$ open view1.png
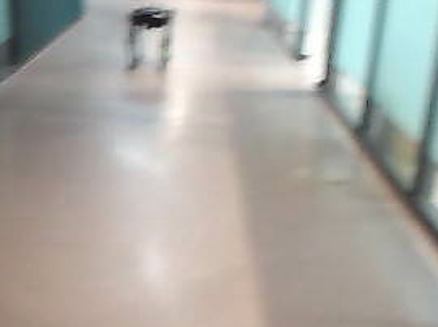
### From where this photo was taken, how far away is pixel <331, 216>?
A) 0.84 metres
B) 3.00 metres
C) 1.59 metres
B) 3.00 metres

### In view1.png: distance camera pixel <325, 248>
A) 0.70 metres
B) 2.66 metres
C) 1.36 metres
B) 2.66 metres

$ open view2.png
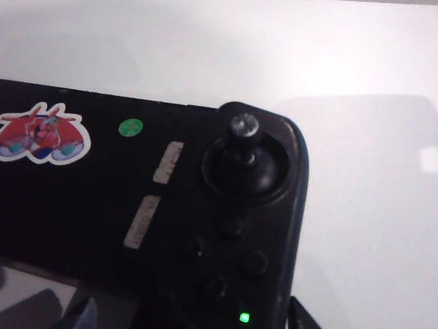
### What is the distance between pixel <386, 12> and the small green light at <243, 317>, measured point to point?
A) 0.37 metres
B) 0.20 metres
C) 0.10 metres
B) 0.20 metres

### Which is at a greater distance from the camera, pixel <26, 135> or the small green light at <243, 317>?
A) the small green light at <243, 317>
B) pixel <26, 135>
B) pixel <26, 135>

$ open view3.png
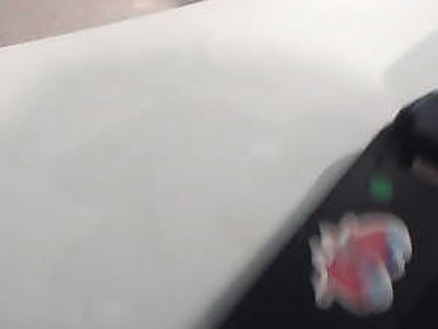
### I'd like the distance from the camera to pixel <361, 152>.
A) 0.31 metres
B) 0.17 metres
A) 0.31 metres

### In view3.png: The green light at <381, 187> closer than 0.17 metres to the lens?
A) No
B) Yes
A) No

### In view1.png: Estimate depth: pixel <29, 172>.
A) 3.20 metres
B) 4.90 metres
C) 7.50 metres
A) 3.20 metres

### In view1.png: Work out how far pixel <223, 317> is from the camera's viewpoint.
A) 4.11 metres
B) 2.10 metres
B) 2.10 metres

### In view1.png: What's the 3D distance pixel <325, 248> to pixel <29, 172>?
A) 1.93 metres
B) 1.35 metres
B) 1.35 metres

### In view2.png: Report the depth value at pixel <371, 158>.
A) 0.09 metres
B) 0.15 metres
B) 0.15 metres

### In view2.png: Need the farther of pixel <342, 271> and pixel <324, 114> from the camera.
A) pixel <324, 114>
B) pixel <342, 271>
A) pixel <324, 114>

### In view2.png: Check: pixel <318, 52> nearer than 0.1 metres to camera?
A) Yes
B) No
B) No

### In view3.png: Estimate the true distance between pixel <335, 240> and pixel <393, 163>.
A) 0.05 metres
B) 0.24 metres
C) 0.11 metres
A) 0.05 metres

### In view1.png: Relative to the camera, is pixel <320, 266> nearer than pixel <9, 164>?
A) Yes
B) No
A) Yes

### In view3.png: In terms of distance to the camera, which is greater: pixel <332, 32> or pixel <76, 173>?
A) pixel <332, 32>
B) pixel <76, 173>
A) pixel <332, 32>

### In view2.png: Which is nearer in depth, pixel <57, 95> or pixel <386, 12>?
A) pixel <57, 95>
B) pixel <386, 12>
A) pixel <57, 95>

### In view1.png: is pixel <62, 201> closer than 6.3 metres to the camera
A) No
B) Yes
B) Yes

